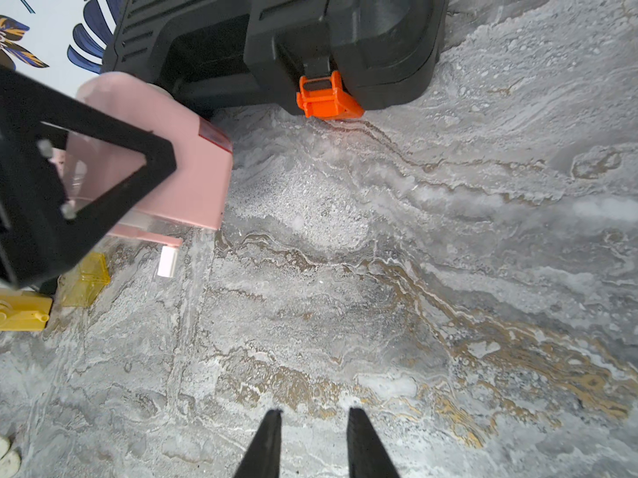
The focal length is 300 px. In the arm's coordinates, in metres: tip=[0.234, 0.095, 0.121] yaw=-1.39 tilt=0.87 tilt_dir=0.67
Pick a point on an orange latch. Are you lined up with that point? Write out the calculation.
Orange latch: pixel (325, 101)
Spot straight below the gripper: (403, 388)
Gap right in the picture ≈ -0.033 m
Gap up in the picture ≈ 0.186 m
Picture right, in the arm's axes = (cos(yaw), sin(yaw)) = (cos(-1.39), sin(-1.39)) = (0.180, -0.984)
Picture up, in the arm's axes = (-sin(yaw), cos(yaw)) = (0.984, 0.180)
Move = gap right × picture right + gap up × picture up = -0.033 × (0.180, -0.984) + 0.186 × (0.984, 0.180) = (0.177, 0.066) m
Goal = tip + move = (0.234, 0.095) + (0.177, 0.066) = (0.411, 0.161) m
Distance to move = √(0.177² + 0.066²) = 0.189 m
Lined up (within 0.02 m)? 0.189 ≥ 0.02, so no
